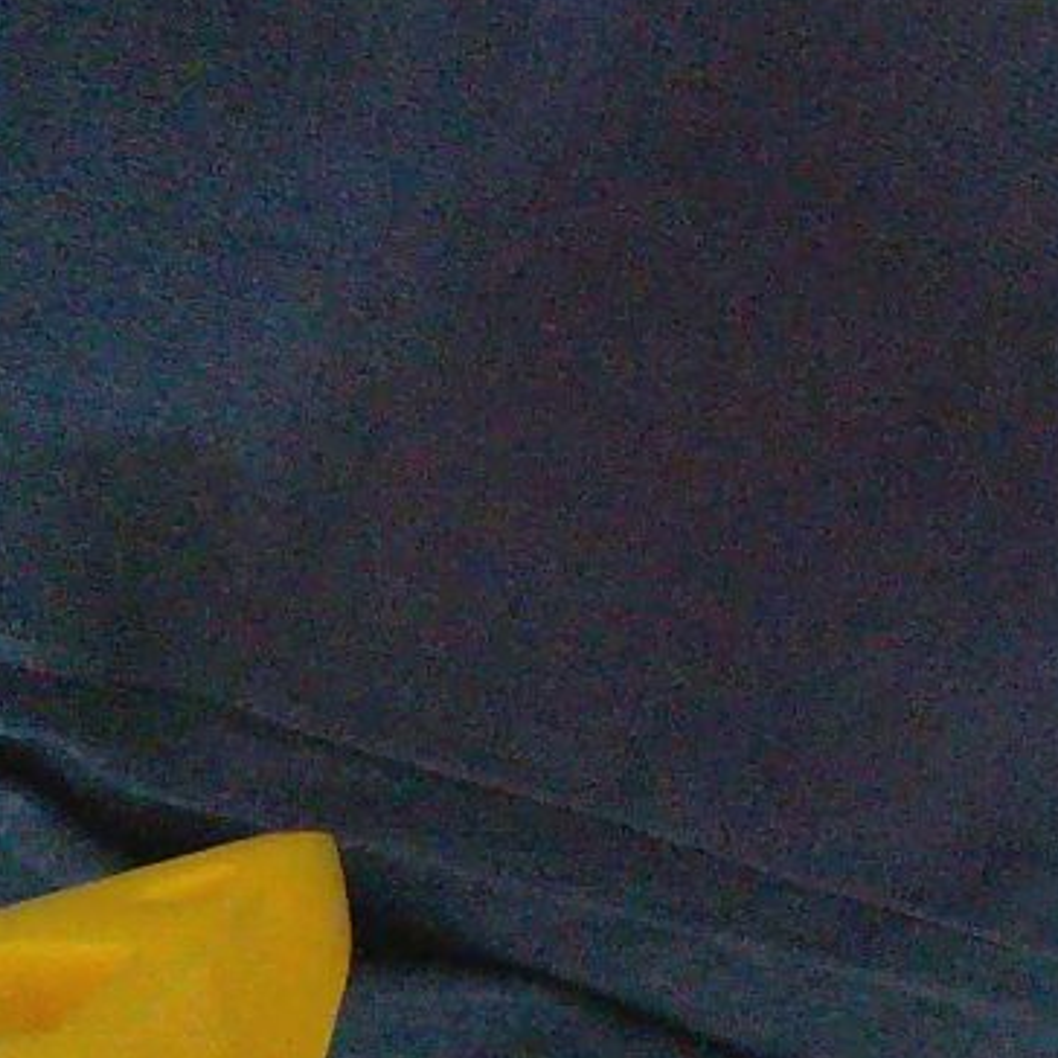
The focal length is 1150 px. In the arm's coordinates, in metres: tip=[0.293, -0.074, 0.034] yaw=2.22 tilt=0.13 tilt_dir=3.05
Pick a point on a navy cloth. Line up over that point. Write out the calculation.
Navy cloth: at (701, 332)
Going straight down, the gripper lands at: (701, 720)
Offset right in the image ≈ 0.000 m
Offset up in the image ≈ 0.039 m
Image right, in the arm's axes = (cos(yaw), sin(yaw)) = (cos(2.22), sin(2.22)) = (-0.605, 0.797)
Image up, in the arm's axes = (-sin(yaw), cos(yaw)) = (-0.797, -0.605)
Move = offset right × image right + offset up × image up = 0.000 × (-0.605, 0.797) + 0.039 × (-0.797, -0.605) = (-0.031, -0.024) m
Target = tip + move = (0.293, -0.074) + (-0.031, -0.024) = (0.262, -0.098) m
Distance to move = √((-0.031)² + (-0.024)²) = 0.039 m
Lined up before moving (within 0.02 m)? 0.039 ≥ 0.02, so no
